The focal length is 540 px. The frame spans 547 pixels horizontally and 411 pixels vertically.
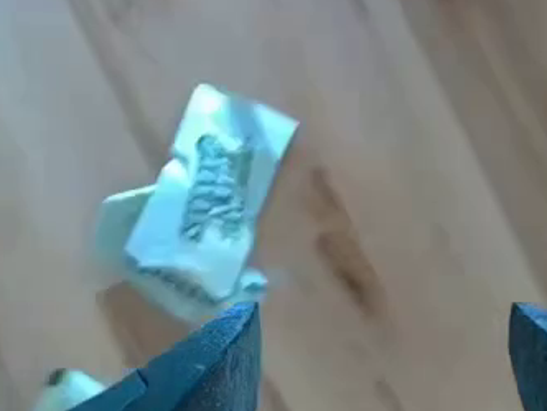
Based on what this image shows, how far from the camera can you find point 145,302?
0.599 feet

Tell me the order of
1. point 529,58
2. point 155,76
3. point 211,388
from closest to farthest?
point 211,388, point 529,58, point 155,76

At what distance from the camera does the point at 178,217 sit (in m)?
0.17

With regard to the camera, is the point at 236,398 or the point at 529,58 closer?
the point at 236,398

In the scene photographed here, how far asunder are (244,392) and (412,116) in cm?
10.6

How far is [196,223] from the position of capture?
0.548 feet

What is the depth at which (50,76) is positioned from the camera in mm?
189

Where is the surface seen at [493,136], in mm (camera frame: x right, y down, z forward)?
(68, -21, 159)

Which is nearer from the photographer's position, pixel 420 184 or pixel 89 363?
pixel 420 184

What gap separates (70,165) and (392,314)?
0.384ft

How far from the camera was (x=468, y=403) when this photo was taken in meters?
0.16

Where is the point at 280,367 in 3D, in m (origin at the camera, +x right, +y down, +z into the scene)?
(0.003, 0.053, 0.173)

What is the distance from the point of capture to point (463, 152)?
16.1 cm

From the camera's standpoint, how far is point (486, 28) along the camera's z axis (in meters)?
0.16

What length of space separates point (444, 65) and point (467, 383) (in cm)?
10.0

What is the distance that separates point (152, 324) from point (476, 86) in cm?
13.0

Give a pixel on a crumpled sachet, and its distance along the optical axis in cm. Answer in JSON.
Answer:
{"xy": [203, 205], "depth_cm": 16.8}

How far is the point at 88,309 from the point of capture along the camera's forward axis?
18.7cm
